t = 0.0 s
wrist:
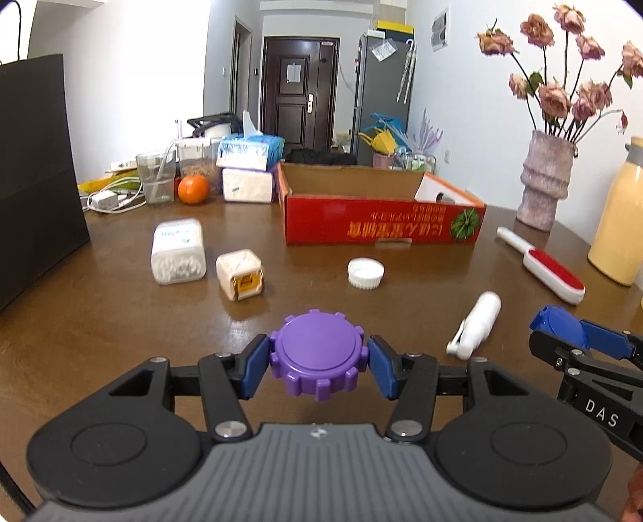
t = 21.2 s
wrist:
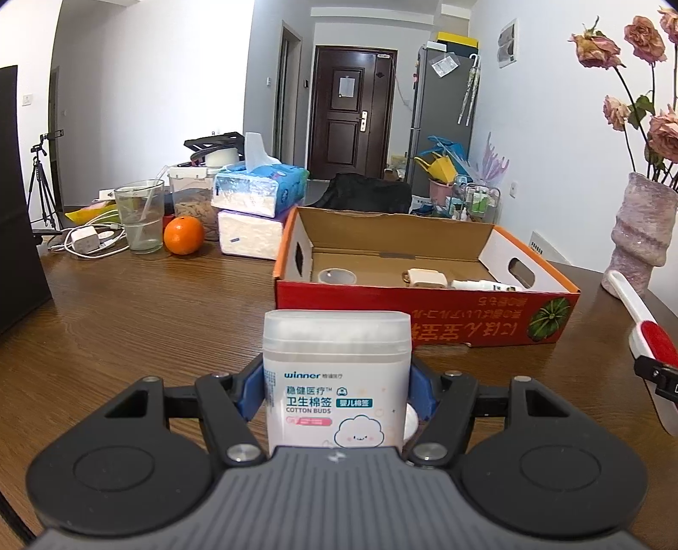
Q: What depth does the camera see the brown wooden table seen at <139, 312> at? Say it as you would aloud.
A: thirty-one centimetres
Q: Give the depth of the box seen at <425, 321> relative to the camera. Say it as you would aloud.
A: twenty-eight centimetres
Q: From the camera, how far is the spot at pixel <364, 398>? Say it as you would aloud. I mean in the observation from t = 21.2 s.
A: twelve centimetres
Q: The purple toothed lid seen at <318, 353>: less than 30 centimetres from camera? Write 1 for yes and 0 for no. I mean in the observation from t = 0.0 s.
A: 1
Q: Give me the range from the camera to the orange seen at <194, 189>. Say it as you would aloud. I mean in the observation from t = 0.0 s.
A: fifty-three centimetres
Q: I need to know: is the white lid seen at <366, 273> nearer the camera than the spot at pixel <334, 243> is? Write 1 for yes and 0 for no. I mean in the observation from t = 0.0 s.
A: 1
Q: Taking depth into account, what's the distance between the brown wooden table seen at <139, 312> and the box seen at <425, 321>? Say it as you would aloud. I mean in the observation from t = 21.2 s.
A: thirty-one centimetres
